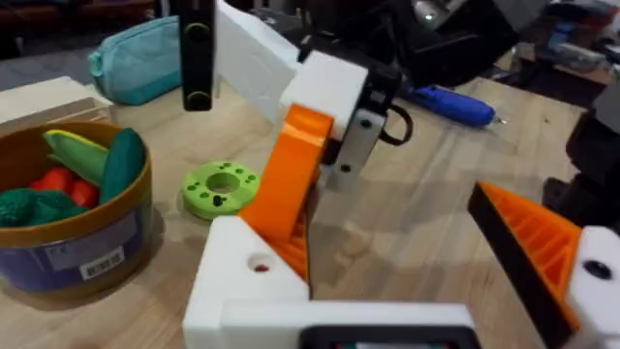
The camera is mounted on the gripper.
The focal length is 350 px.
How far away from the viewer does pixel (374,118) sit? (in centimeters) about 20.6 centimeters
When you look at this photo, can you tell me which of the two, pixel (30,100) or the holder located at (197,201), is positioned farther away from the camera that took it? pixel (30,100)
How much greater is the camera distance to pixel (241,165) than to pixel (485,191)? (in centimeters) about 27.5 centimeters
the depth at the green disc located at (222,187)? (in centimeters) about 42.2 centimeters
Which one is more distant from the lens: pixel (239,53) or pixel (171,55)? pixel (171,55)
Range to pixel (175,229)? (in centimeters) about 36.7 centimeters
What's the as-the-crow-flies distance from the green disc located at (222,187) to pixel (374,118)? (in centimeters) about 26.2 centimeters
